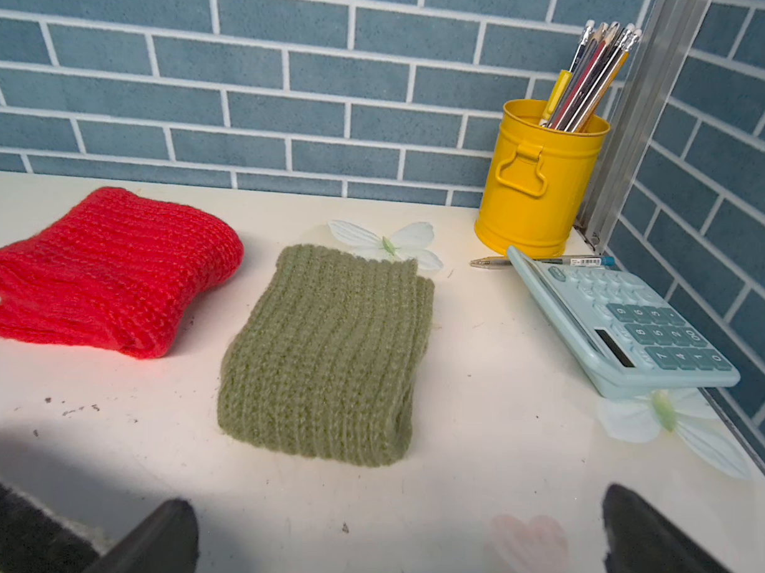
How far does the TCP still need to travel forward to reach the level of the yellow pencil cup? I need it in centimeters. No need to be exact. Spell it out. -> Thirty centimetres
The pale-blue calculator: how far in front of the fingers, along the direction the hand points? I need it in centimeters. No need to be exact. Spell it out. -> Eighteen centimetres
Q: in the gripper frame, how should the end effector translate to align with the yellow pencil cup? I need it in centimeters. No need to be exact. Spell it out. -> Right: thirteen centimetres, up: zero centimetres
